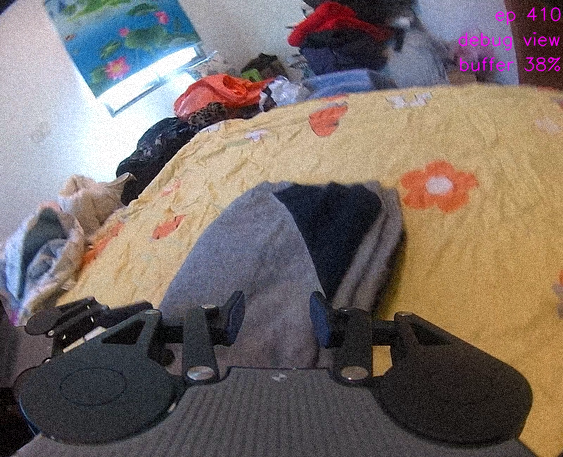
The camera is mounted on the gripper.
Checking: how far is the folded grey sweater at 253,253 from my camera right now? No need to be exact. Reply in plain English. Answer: Roughly 249 mm from the viewpoint.
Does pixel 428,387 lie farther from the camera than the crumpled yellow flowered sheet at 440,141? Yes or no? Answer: no
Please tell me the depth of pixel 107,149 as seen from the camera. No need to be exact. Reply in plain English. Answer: Somewhere near 1693 mm.
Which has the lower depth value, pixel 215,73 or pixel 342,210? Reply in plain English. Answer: Pixel 342,210 sits closer.
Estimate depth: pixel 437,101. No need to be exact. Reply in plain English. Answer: Depth: 391 mm.
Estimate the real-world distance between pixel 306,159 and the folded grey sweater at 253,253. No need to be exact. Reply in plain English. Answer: Approximately 237 mm.
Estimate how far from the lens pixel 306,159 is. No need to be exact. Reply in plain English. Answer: Around 423 mm.
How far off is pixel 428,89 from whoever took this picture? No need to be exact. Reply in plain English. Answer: Depth: 451 mm.
